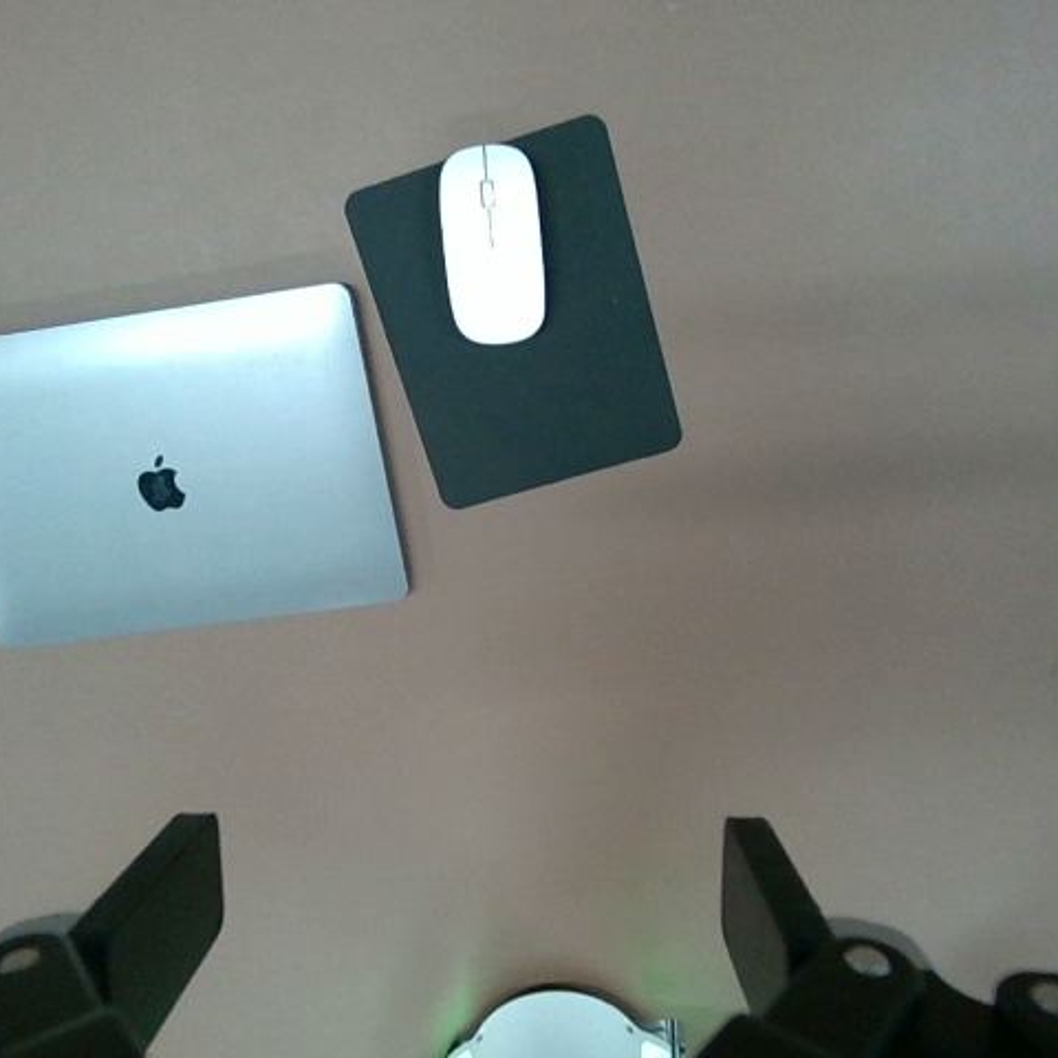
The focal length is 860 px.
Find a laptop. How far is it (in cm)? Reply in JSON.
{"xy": [173, 468], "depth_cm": 56.3}
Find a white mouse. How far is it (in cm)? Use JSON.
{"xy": [490, 225], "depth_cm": 50.0}
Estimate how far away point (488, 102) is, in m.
0.500
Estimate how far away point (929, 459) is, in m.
0.561
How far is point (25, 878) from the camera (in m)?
0.682
